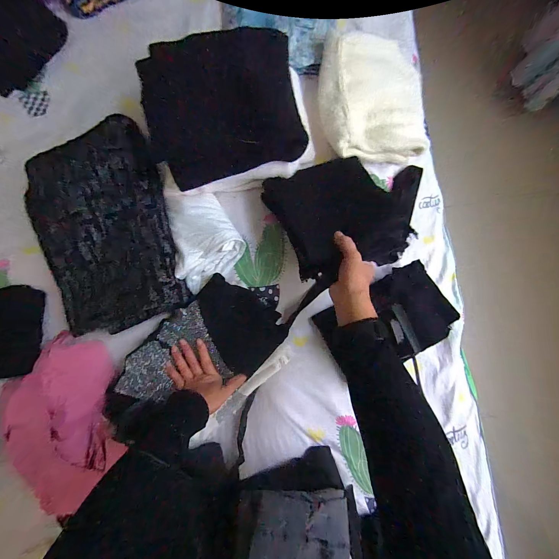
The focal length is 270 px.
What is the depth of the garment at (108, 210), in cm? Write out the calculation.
Opposite edges: (72, 139), (140, 323)
True size ~ 38.8 cm
Apparent size = sqrt((140 - 72)**2 + (323 - 139)**2) = 196 px
Depth = focal length * true size / apparent size = 270 * 38.8 / 196 = 53.4 cm
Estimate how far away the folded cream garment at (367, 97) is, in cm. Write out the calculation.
Opposite edges: (373, 34), (373, 163)
True size ~ 26.0 cm
Apparent size = 163 - 34 = 129 px
Depth = focal length * true size / apparent size = 270 * 26.0 / 129 = 54.4 cm
